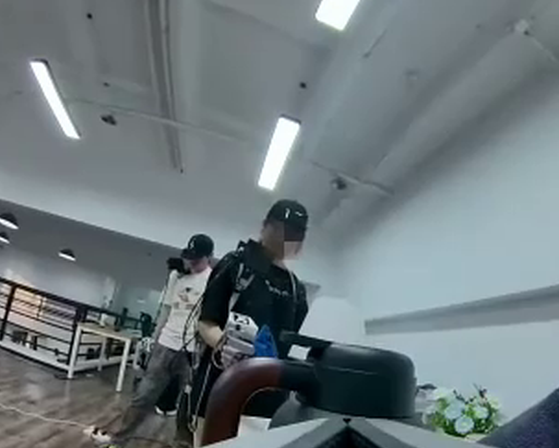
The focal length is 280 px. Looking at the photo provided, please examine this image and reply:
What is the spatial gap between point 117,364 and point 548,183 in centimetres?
689.7

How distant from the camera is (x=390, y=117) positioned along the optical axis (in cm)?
301.4

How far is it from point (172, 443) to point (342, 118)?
377.4cm

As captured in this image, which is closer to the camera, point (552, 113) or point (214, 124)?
point (552, 113)

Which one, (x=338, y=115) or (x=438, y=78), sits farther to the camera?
(x=338, y=115)

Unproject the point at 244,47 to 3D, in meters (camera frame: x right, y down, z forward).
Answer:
(-0.417, -1.842, 2.816)

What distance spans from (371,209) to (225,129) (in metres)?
2.372

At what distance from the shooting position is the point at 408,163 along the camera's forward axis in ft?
10.733

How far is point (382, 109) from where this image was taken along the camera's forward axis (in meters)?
2.968

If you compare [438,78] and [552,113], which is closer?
[552,113]

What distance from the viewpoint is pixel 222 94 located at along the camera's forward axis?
3439mm

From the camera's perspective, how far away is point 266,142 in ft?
13.217

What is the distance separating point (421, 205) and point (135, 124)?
13.846 feet

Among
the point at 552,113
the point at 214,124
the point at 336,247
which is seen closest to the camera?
the point at 552,113

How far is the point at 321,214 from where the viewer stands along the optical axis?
494.1cm

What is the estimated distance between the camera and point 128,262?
17.025 ft

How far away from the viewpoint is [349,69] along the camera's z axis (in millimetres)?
2514

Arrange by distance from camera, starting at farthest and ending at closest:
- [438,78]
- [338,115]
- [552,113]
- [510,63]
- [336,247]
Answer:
[336,247] → [338,115] → [438,78] → [510,63] → [552,113]

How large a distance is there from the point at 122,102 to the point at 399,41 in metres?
3.700

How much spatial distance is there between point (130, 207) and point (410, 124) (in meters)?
4.606

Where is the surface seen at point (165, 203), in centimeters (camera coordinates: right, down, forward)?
(-204.3, -39.7, 506.6)

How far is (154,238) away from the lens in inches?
192.85

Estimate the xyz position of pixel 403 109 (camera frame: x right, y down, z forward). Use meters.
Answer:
(1.307, -1.328, 2.876)
